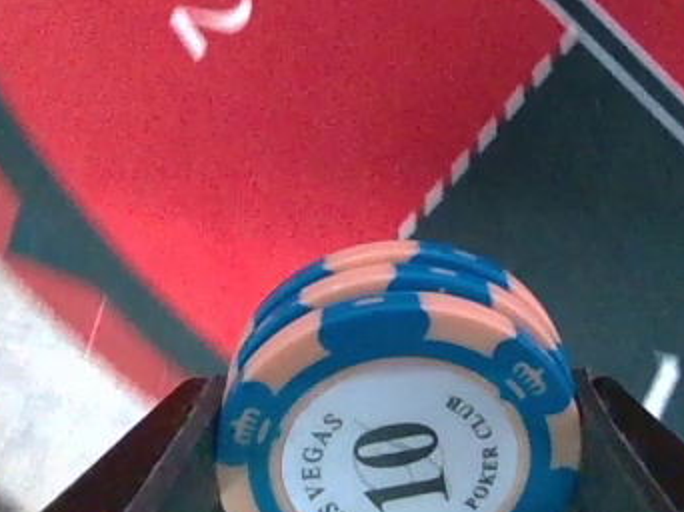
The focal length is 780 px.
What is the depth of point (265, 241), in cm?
14.6
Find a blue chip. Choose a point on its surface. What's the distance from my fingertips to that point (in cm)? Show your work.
Where the fingertips would meet: at (396, 423), depth ≈ 9.5 cm
Blue chip: at (399, 427), depth ≈ 8.2 cm
Forward = object depth - fingertip depth = 8.2 - 9.5 = -1.3 cm
Right of the fingertips ≈ 0.0 cm
Down from the fingertips ≈ -0.4 cm
Distance = sqrt(forward^2 + right^2 + down^2) = sqrt((-1.3)^2 + 0.0^2 + (-0.4)^2) = 1.4 cm
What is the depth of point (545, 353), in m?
0.081
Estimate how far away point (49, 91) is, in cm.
14.1
